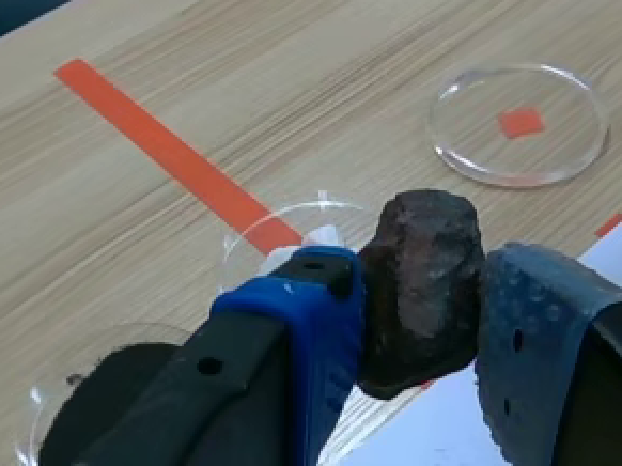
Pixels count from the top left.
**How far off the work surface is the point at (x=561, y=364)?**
Its height is 193 mm.

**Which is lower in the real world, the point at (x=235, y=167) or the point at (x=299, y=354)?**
It's the point at (x=235, y=167).

